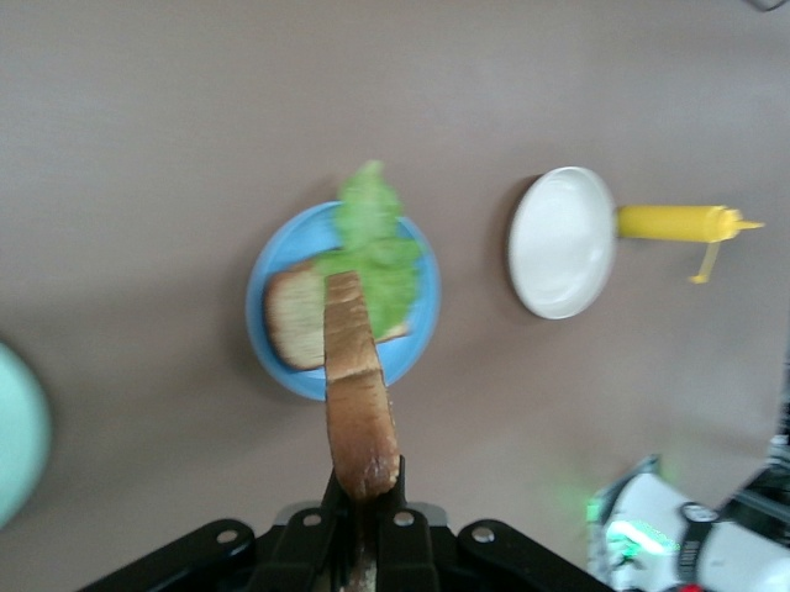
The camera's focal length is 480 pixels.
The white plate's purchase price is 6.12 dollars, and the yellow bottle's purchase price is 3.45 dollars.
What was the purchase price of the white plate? The white plate's purchase price was 6.12 dollars.
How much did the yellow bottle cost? I can't tell the yellow bottle's price from the photo.
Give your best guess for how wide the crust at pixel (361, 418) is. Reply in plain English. Edge to edge, the crust at pixel (361, 418) spans 17 millimetres.
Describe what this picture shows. A black gripper holds a long brown piece of food above a blue plate with bread and lettuce, with a white plate, a yellow squeeze bottle, part of a mint-green round object and part of another robot also on or around the table.
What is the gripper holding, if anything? A long brown piece of food
